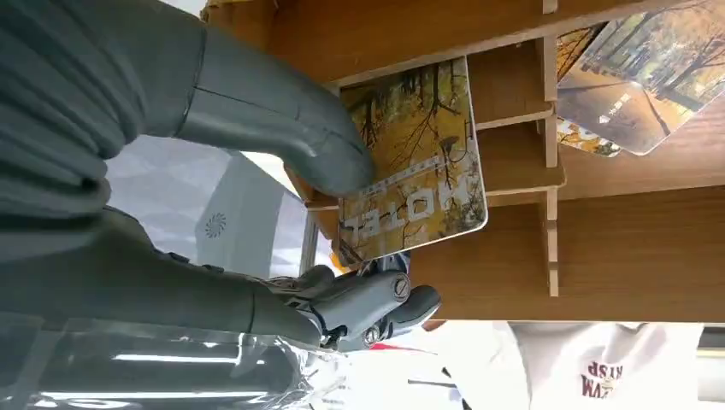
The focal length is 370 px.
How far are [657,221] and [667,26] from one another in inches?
3.69

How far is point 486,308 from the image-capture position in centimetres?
19.5

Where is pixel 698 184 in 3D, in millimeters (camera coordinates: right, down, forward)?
(160, -11, 175)

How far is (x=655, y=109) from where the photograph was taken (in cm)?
14.4

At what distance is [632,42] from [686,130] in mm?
52

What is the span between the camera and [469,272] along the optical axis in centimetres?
20.6

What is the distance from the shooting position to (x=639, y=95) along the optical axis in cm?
14.2

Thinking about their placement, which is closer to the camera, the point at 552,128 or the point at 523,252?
the point at 552,128

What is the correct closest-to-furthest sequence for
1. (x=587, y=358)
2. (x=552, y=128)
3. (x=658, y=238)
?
(x=552, y=128), (x=658, y=238), (x=587, y=358)

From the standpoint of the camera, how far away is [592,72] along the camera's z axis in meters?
0.140

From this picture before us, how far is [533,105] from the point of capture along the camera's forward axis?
0.116 m

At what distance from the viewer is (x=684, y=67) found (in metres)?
0.133

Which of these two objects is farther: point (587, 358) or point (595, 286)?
point (587, 358)

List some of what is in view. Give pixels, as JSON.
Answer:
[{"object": "hotel card", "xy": [415, 163]}]

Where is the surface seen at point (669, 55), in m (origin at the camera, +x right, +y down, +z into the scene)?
(0.110, -0.054, 0.131)

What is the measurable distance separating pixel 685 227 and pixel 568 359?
60.1 cm

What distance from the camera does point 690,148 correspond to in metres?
0.159

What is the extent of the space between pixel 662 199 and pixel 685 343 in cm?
82.4
